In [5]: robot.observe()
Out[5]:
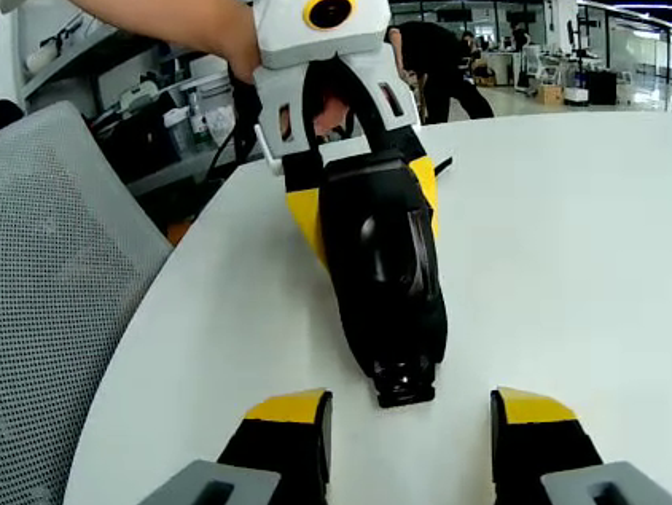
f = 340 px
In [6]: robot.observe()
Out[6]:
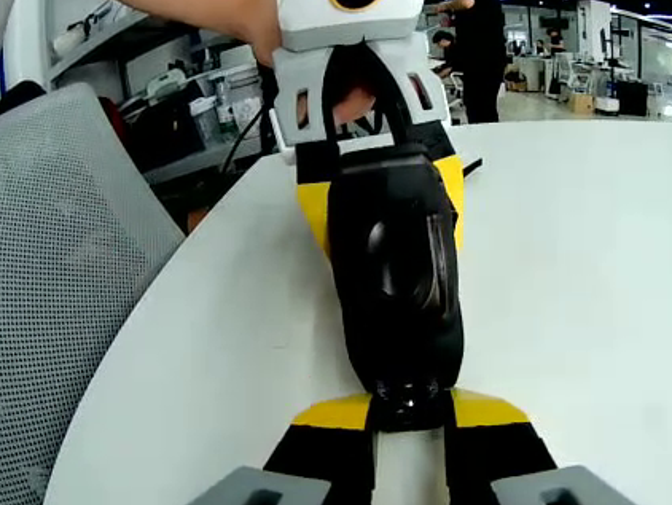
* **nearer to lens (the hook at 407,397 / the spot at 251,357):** The hook at 407,397
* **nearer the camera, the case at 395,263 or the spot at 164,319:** The case at 395,263
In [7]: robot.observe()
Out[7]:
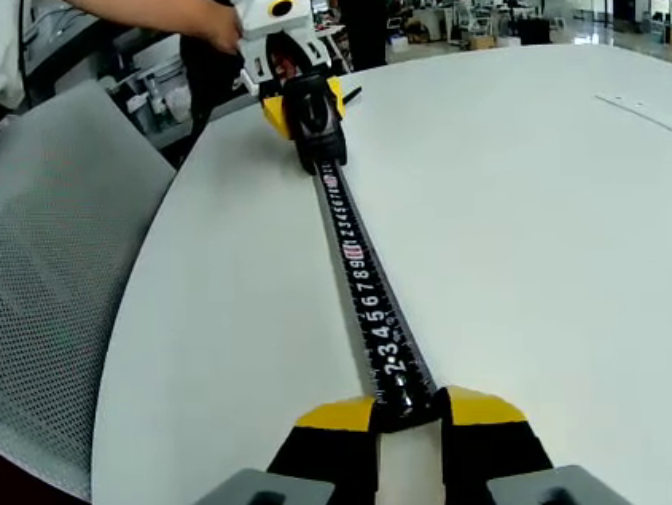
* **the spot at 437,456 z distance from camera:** 0.106 metres
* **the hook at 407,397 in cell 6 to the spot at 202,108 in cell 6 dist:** 1.129 metres
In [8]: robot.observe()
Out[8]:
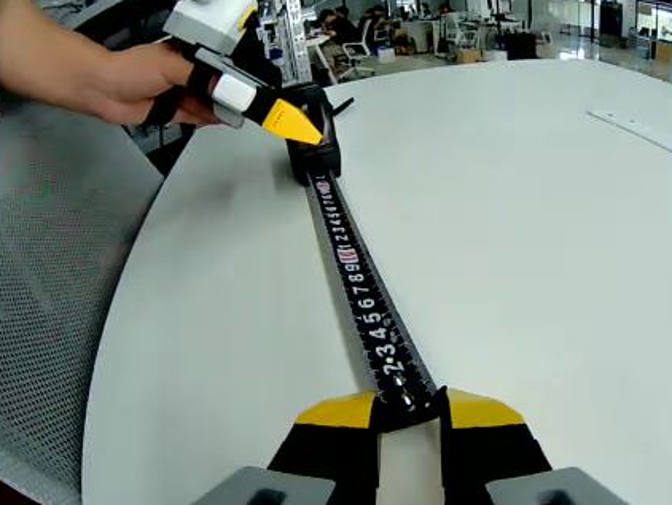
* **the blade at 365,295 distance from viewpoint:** 0.165 metres
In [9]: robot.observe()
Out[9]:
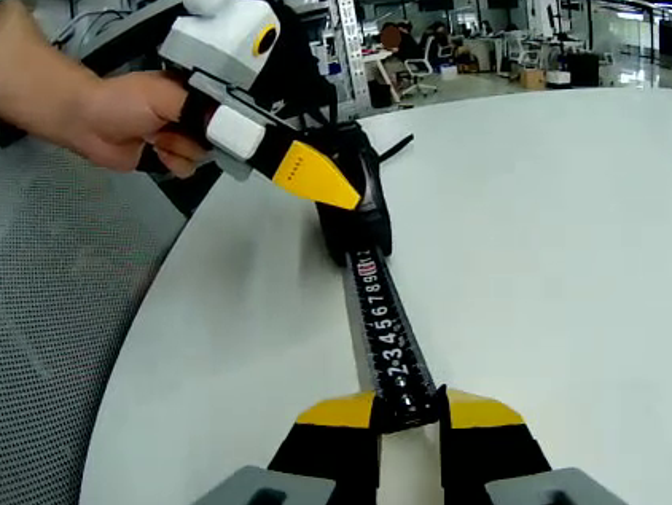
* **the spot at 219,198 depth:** 0.423 metres
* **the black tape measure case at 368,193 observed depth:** 0.201 metres
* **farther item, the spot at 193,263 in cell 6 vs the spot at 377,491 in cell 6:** The spot at 193,263 in cell 6
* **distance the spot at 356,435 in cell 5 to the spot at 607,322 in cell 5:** 0.136 metres
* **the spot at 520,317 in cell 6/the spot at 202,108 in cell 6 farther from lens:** The spot at 202,108 in cell 6
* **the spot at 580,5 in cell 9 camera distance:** 3.348 metres
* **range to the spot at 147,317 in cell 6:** 0.212 metres
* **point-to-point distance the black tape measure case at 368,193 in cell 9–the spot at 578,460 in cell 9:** 0.179 metres
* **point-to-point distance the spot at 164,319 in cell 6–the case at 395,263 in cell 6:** 0.177 metres
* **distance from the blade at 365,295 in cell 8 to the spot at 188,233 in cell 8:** 0.194 metres
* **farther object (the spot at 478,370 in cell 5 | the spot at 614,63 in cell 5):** The spot at 614,63 in cell 5
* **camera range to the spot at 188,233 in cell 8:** 0.286 metres
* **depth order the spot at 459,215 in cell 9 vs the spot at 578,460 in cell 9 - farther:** The spot at 459,215 in cell 9
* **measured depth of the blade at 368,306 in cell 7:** 0.156 metres
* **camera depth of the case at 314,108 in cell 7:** 0.270 metres
